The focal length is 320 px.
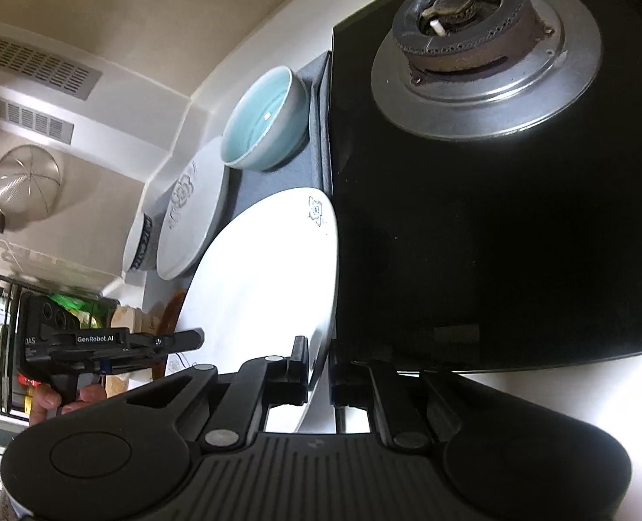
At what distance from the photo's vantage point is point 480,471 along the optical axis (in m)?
0.043

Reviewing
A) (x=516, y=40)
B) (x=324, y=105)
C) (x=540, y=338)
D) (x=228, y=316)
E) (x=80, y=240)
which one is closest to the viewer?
(x=540, y=338)

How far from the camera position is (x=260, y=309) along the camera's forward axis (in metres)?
0.214

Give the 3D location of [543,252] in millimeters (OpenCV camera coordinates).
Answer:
(109, -5, 131)

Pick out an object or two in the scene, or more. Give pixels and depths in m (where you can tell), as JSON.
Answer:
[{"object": "stove glass", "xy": [500, 238]}, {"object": "white plate", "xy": [262, 281], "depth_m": 0.221}]

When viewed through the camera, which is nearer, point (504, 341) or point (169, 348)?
point (504, 341)

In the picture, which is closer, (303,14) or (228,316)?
(228,316)

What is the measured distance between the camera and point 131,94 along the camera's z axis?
495 millimetres

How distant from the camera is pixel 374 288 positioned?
199 millimetres

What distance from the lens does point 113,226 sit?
22.66 inches

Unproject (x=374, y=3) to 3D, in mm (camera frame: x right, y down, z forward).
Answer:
(63, -312, 295)

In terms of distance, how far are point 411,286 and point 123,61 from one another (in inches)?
26.37

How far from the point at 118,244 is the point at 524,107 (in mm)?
697

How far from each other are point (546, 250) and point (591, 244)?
25mm

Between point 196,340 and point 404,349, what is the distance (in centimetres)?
17.4

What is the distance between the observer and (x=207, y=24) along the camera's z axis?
1.369 feet

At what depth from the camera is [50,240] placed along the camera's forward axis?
0.466 m

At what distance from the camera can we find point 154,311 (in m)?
0.496
